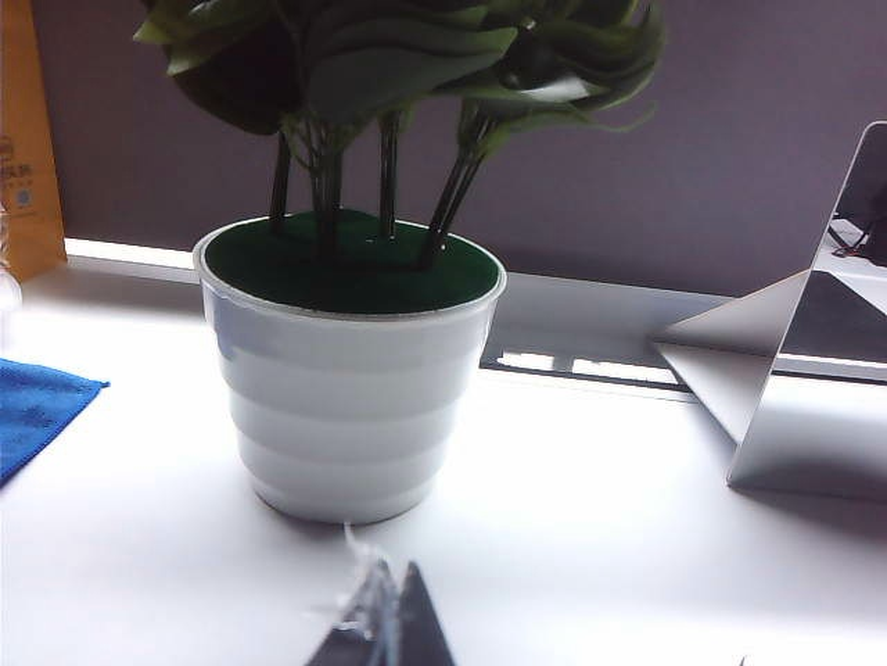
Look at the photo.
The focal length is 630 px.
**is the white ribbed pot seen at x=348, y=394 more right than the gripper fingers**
No

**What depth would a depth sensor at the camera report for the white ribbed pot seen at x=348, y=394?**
11.4 inches

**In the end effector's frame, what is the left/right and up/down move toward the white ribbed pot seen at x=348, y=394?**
Left 1.6 inches, then down 3.4 inches

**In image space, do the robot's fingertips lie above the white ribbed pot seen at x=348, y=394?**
No

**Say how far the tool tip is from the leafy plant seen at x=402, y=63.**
6.9 inches

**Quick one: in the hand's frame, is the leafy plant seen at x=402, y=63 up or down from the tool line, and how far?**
Up 2.2 inches

